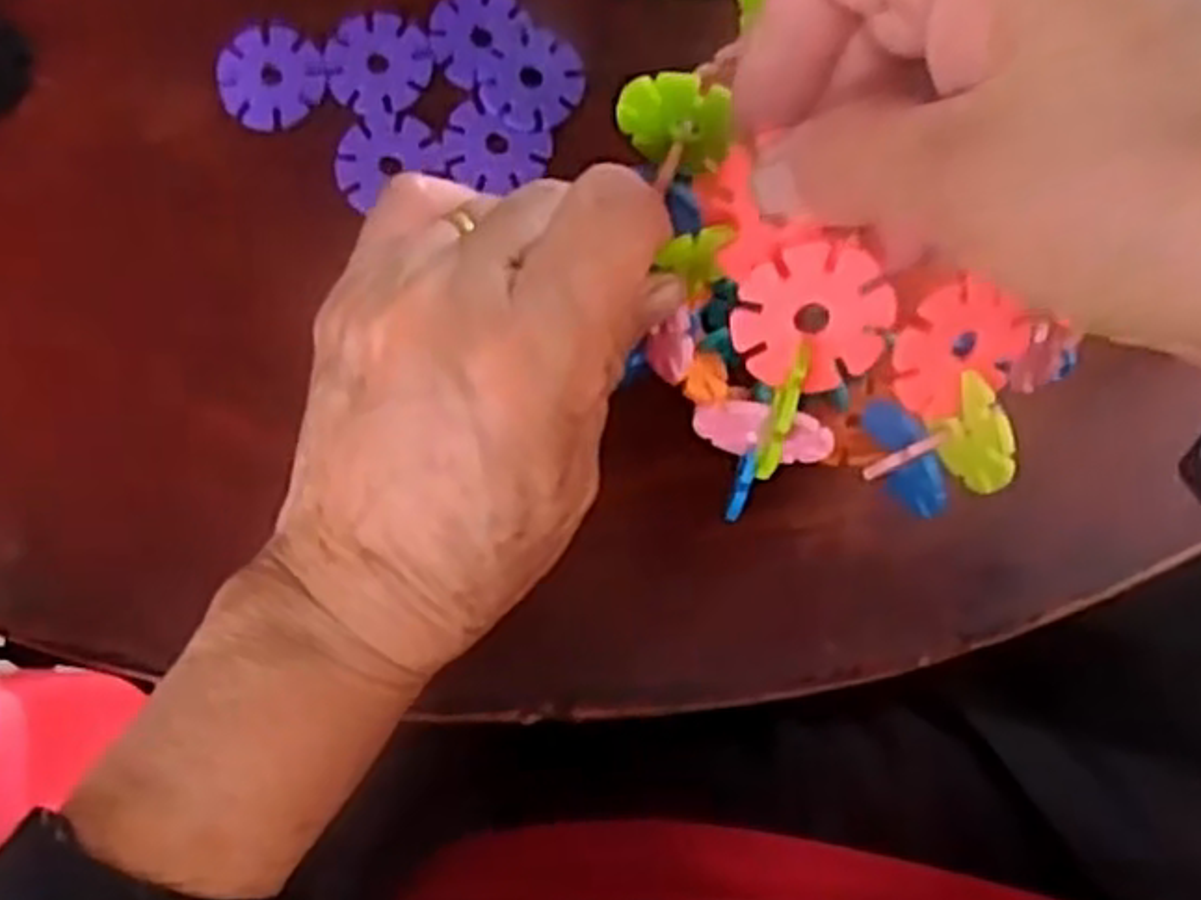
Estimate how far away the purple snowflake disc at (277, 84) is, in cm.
34.9
